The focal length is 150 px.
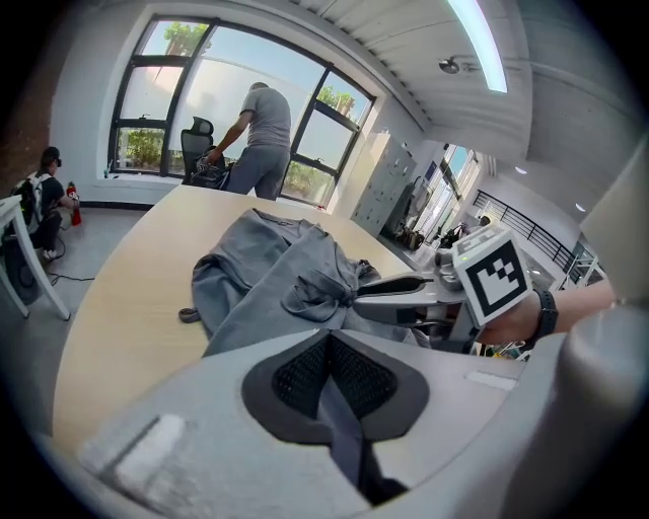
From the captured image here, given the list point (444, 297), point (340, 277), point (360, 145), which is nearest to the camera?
point (444, 297)

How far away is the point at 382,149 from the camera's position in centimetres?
171.1

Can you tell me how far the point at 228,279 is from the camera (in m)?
0.223

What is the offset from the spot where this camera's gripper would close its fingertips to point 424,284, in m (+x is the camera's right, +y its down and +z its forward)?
(0.111, -0.019, 0.055)

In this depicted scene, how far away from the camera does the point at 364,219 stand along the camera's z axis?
7.564 ft

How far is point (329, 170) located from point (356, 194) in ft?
2.281

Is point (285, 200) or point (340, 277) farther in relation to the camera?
point (285, 200)

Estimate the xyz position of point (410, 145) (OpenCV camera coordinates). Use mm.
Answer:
(1591, -2098, 2315)

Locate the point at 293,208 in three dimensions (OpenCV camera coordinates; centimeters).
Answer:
(-16.4, -24.0, 74.3)

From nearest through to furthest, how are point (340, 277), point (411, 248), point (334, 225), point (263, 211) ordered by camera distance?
point (340, 277) → point (263, 211) → point (334, 225) → point (411, 248)

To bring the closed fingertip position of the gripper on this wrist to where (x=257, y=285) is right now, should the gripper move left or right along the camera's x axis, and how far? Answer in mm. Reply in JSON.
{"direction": "left", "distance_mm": 120}

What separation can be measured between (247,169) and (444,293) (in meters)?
1.365

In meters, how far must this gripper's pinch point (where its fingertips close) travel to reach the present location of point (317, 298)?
0.148

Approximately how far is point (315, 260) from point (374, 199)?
210.8 centimetres

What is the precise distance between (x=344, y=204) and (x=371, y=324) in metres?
2.214

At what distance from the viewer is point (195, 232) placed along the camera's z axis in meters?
0.295

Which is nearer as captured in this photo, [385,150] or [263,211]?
[263,211]

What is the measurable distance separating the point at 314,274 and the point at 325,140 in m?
2.480

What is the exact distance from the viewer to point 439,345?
0.134 meters

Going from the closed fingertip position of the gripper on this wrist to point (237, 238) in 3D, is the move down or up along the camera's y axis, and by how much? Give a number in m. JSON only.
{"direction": "up", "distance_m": 0.092}

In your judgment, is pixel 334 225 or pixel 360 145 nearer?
pixel 334 225

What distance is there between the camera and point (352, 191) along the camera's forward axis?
2141 mm

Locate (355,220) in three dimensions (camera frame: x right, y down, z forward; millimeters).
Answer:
(436, -529, 2226)

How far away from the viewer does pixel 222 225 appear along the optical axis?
36.9 cm

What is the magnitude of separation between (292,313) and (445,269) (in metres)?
0.215

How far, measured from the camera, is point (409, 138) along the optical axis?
2206 millimetres

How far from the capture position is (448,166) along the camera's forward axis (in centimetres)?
353.3
